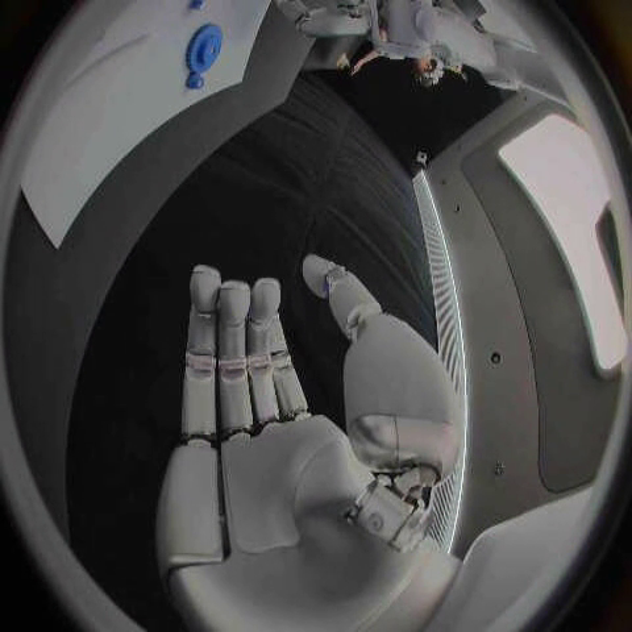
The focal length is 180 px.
### What's the distance to the surface at x=311, y=186 from the camera position (meters)? Round it.
about 1.01 meters

### How far is the surface at x=278, y=138 from me, looking through this camera (meters)? Round it.
about 0.93 meters

### Please verify whether the lens is less than 0.47 meters from the surface at x=233, y=208.
nope

### Depth of the surface at x=460, y=200 from the viewer (meters)? Round it.
about 2.01 meters

### need distance the surface at x=311, y=186 to the surface at x=278, y=138
Give it in meters. Round it.
about 0.35 meters

### Let me check the distance from the surface at x=465, y=340 to the surface at x=460, y=200. Give it in meters. Round it.
about 1.79 meters

### How far away does the surface at x=465, y=340 sit from the point where this was shot (meters)? Round it.
about 1.74 meters

